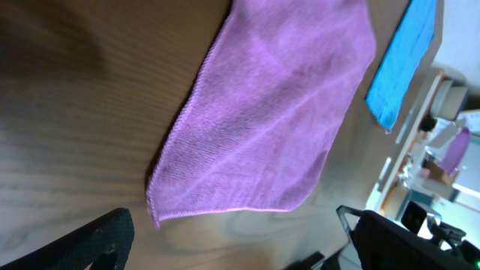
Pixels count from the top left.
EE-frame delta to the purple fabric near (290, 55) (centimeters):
5.1 to the right; 3.5 up; 19.3 forward
